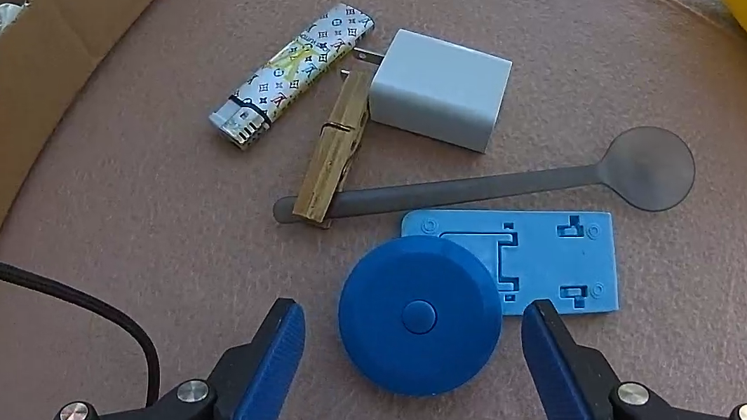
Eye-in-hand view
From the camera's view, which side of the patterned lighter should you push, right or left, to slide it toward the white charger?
Left
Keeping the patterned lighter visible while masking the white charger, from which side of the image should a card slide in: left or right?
Right
